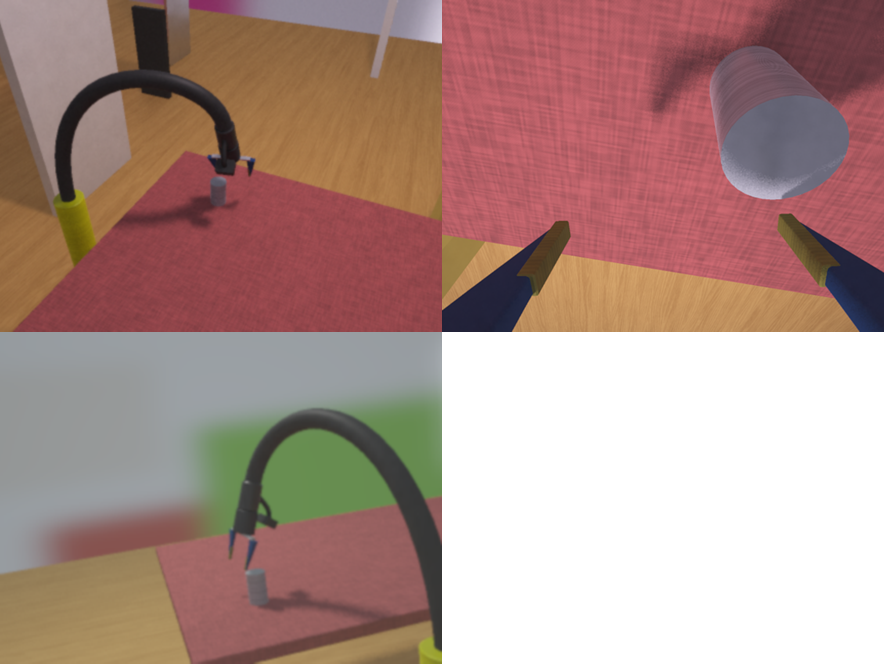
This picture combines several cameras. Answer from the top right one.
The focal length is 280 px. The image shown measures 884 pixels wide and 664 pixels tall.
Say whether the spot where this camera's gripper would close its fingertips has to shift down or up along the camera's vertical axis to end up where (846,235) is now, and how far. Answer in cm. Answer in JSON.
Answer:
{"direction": "down", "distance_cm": 3.5}

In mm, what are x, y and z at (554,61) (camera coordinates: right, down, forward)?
(-67, -65, 176)

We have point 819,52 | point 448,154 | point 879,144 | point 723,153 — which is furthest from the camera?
point 448,154

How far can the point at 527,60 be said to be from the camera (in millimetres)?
177

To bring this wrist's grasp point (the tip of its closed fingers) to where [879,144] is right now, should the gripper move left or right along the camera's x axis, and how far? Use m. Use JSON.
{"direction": "right", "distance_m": 0.143}

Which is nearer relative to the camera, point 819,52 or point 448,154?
point 819,52

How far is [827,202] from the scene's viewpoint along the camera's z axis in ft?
0.734

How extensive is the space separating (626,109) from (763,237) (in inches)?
6.52

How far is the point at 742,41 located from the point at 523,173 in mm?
190

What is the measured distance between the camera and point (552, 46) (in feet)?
0.562

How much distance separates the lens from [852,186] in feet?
0.700

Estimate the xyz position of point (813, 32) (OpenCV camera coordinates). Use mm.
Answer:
(83, -74, 156)

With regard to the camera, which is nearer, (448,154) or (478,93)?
(478,93)

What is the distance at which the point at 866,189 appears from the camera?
214mm

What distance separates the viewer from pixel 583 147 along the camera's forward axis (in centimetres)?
21.1

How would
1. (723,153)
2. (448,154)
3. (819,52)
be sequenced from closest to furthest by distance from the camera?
(723,153) < (819,52) < (448,154)

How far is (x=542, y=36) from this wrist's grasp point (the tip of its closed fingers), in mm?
137

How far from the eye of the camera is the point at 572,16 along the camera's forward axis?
16.1 centimetres

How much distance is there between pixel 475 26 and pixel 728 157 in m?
0.168

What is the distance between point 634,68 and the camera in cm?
17.5

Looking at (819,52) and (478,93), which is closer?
(819,52)

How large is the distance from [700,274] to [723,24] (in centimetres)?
23.2

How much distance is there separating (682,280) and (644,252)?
4.889ft

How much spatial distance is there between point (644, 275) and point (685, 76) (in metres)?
1.628

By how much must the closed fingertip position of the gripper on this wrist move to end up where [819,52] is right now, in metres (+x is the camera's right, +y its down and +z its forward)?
(0.085, -0.090, 0.044)

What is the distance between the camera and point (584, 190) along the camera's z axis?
9.29 inches

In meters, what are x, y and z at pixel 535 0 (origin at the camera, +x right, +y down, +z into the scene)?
(-0.071, -0.093, 0.157)
